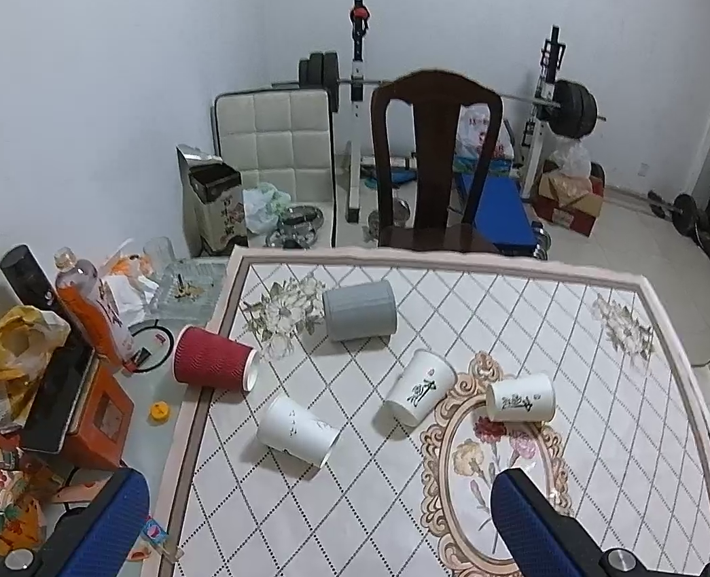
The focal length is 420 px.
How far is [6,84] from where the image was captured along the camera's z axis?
41.5 centimetres

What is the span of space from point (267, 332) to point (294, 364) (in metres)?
0.080

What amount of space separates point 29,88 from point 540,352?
3.145ft

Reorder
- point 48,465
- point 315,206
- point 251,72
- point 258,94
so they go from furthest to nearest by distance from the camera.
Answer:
point 251,72 → point 315,206 → point 258,94 → point 48,465

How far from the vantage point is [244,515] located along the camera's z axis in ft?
1.470

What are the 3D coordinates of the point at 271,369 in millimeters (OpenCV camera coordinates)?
(-126, 121, 612)

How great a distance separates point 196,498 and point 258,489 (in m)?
0.084

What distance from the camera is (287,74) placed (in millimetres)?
2077

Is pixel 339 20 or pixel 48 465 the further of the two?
pixel 339 20

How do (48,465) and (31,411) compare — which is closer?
(31,411)

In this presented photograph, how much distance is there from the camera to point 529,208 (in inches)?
89.80

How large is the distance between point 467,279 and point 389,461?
1.275 ft

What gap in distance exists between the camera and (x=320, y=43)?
6.445 ft

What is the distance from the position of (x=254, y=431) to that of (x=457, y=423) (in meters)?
0.285

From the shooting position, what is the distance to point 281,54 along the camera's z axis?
199.6cm

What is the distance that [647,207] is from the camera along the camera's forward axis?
254.2 cm

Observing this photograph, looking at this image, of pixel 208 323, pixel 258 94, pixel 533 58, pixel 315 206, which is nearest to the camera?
pixel 208 323

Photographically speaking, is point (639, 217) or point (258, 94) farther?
point (639, 217)

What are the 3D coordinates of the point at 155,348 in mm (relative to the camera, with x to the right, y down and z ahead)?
(-335, 94, 640)

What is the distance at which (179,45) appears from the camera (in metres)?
1.001

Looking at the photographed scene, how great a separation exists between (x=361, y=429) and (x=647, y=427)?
0.485m

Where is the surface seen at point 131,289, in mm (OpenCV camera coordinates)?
(-400, -8, 677)

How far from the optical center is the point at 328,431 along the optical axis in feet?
1.590
